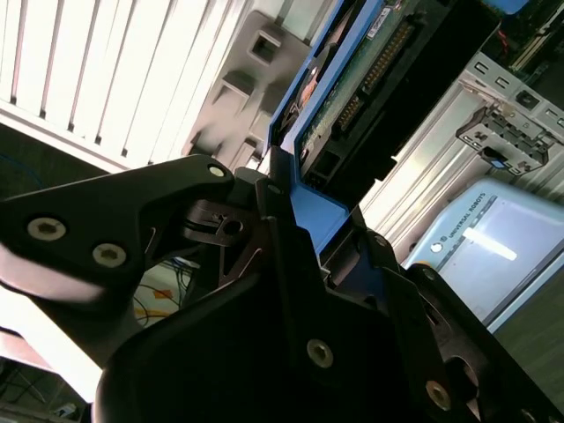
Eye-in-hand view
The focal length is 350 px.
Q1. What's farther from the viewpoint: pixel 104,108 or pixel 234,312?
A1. Pixel 104,108

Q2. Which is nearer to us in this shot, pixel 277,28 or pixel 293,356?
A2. Pixel 293,356

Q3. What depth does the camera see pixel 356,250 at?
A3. 0.125 m

